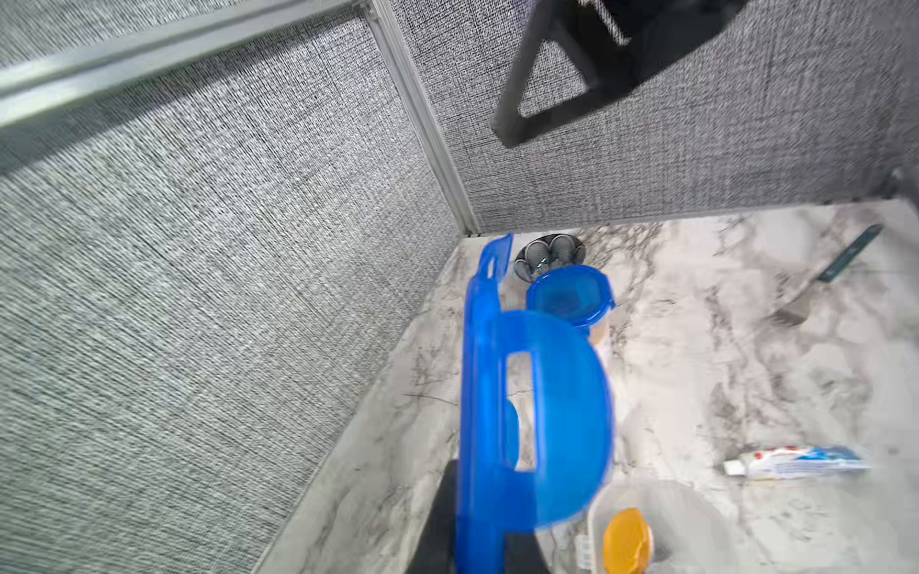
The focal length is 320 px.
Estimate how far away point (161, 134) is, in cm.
36.1
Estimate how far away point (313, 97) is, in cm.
50.2
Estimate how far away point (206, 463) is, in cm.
40.2
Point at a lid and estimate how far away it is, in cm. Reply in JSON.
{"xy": [572, 293], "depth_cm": 31.9}
